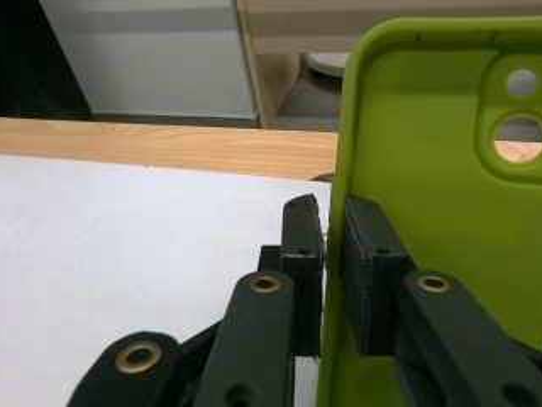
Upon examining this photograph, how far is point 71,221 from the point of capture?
0.866ft

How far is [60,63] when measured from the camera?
131.7 cm

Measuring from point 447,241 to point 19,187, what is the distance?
32.6 cm

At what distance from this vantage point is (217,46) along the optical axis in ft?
4.312

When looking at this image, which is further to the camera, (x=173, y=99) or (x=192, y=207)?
(x=173, y=99)

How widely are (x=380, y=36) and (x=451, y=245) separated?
0.058 meters

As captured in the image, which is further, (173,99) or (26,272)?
(173,99)

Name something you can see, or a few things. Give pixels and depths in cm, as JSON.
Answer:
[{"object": "lime-green phone case", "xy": [463, 221], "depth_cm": 9.6}]

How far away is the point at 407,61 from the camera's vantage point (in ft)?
0.307

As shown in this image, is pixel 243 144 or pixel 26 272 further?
pixel 243 144

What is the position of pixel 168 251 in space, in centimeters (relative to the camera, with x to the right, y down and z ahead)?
(-6.1, 2.9, 22.6)

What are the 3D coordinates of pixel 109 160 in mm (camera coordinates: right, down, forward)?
(-152, -41, 358)

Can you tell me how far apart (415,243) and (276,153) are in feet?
0.772

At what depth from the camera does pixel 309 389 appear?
0.151 m

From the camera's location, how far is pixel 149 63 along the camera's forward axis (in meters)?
1.440

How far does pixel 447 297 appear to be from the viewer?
0.060 m

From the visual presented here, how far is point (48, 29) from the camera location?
1238 mm

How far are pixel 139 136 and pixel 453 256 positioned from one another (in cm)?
35.0
